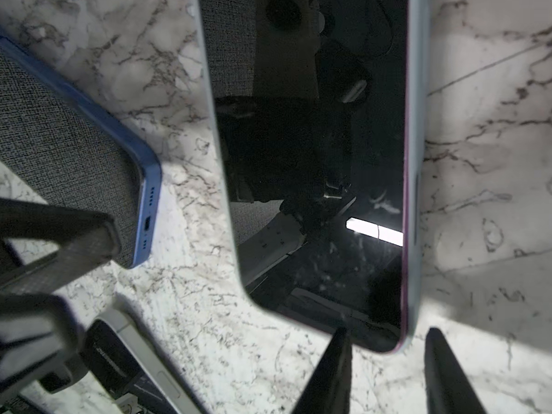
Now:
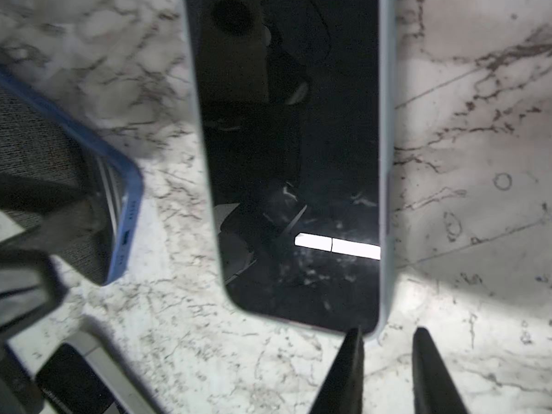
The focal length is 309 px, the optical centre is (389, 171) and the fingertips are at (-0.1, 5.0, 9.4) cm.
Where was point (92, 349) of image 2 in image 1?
[123, 327]
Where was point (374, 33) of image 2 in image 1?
[405, 3]
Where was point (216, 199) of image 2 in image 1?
[230, 192]
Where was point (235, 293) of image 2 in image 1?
[251, 289]
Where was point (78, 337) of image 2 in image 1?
[111, 314]
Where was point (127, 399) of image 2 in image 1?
[156, 376]
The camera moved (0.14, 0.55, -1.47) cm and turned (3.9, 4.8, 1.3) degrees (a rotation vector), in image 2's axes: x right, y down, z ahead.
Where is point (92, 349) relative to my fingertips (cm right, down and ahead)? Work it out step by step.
In image 1: (123, 327)
Lens distortion: small
Corrected for the turn = (123, 327) rotated by (-3.9, -4.8, -1.3) degrees = (66, 376)
Disparity in y = 376 - 349 = 27 px
Pixels from centre = 376 - 171 = 205 px
Depth = (focal length * move down - pixels from centre * move ahead) / disparity = (309 * 0.55 - 205 * (-1.47)) / 27 = (169.95 - (-301.35)) / 27 = 471.3 / 27 = 17.5 cm
Right of the camera ≈ -16.9 cm
Down from the camera ≈ 9.6 cm
Offset = (right, down, depth) - fingertips = (-16.9, 9.6, 17.5) - (-0.1, 5.0, 9.4) = (-16.8, 4.6, 8.1) cm
If I closed now, would that point be between the fingertips? no
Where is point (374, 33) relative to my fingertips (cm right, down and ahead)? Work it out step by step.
In image 1: (405, 3)
Lens distortion: small
Corrected for the turn = (405, 3) rotated by (-3.9, -4.8, -1.3) degrees = (376, 29)
Disparity in y = 29 - 33 = -4 px, too small to triangulate
Depth by eye ≈ 9.1 cm
Right of the camera ≈ -0.4 cm
Down from the camera ≈ -3.8 cm
Offset = (right, down, depth) - fingertips = (-0.4, -3.8, 9.1) - (-0.1, 5.0, 9.4) = (-0.3, -8.8, -0.3) cm
If I closed now, would that point be between the fingertips? no
